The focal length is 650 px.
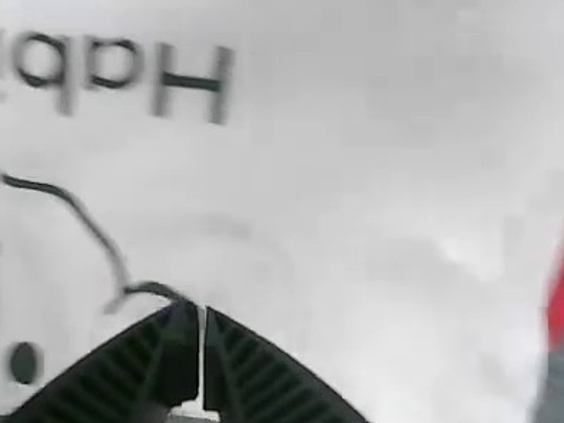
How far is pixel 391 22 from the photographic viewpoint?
0.183 metres

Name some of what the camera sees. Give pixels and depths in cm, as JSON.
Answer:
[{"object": "folded white shirt", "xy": [344, 86], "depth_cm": 18.6}]

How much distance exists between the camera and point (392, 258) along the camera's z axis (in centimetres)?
19.6

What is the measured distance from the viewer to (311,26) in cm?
18.0

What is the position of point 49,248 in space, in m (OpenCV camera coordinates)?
(-0.067, 0.011, 0.183)

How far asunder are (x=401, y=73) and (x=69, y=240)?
0.348ft

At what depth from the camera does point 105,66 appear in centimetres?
17.3

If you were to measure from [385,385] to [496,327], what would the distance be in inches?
1.45

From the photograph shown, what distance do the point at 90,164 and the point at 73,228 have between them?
0.020 metres

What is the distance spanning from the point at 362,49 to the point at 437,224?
0.055m

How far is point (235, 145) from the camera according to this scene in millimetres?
185

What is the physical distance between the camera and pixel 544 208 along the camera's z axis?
7.84 inches

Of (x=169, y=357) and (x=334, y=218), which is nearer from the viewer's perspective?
(x=169, y=357)

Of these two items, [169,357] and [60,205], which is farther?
[60,205]

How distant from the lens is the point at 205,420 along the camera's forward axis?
21.2cm

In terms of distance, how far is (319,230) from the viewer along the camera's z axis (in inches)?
7.59

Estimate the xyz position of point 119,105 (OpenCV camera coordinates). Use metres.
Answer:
(-0.045, -0.029, 0.176)
